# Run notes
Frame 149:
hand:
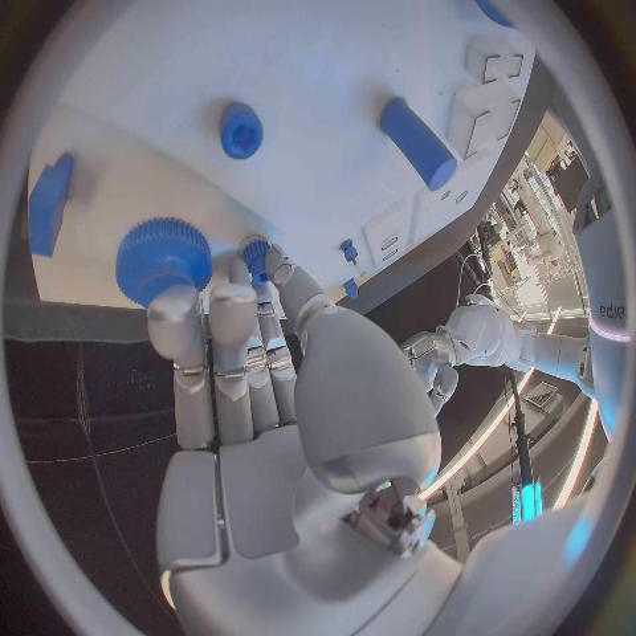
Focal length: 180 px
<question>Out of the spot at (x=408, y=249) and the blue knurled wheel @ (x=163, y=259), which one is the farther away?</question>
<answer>the spot at (x=408, y=249)</answer>
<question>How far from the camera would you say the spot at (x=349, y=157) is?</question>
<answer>86 mm</answer>
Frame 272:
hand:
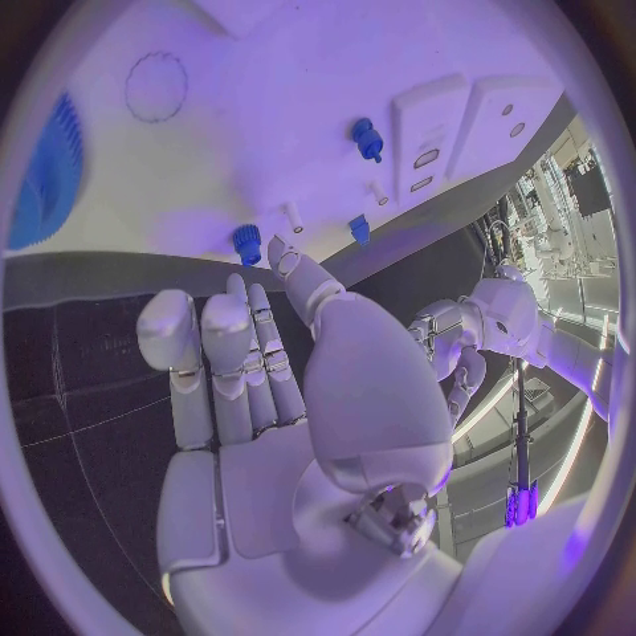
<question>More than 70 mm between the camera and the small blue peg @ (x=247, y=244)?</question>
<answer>yes</answer>
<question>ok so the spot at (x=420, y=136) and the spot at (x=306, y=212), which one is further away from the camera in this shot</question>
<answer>the spot at (x=306, y=212)</answer>
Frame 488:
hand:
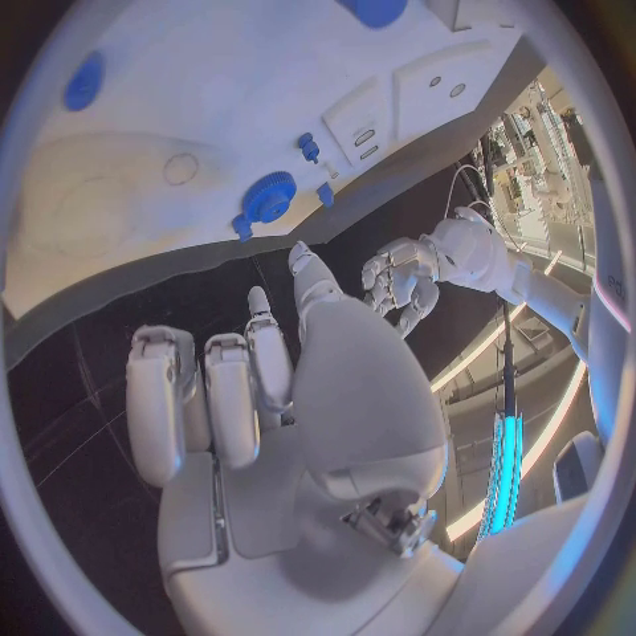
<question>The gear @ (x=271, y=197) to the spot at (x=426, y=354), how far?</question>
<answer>1343 mm</answer>
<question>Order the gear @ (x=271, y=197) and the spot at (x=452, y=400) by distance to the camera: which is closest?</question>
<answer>the gear @ (x=271, y=197)</answer>
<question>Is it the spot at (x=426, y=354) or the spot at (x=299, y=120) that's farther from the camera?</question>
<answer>the spot at (x=426, y=354)</answer>
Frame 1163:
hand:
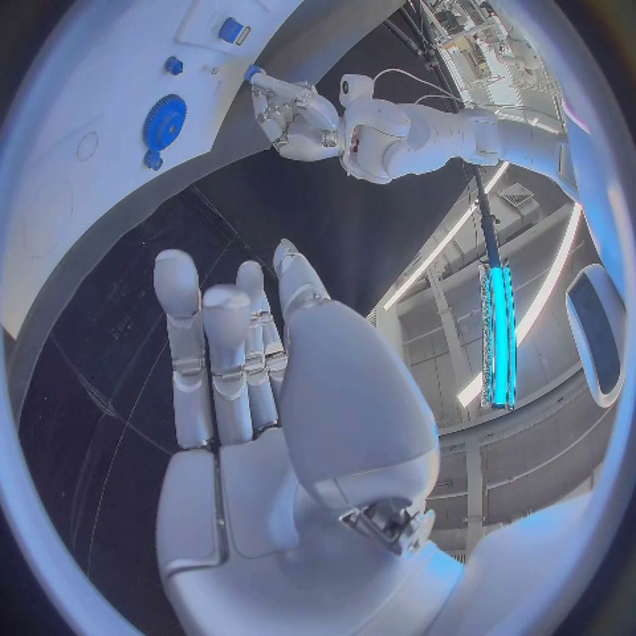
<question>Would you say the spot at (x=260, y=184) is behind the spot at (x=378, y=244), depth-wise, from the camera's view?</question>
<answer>no</answer>
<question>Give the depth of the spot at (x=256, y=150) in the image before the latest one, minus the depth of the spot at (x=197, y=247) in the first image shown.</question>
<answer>24 mm</answer>
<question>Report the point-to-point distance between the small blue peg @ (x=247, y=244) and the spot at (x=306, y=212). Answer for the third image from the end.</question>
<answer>56 mm</answer>
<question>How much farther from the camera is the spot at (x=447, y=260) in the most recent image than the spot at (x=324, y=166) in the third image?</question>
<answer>2631 mm</answer>
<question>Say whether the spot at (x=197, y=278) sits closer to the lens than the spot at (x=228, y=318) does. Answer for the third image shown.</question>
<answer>yes</answer>
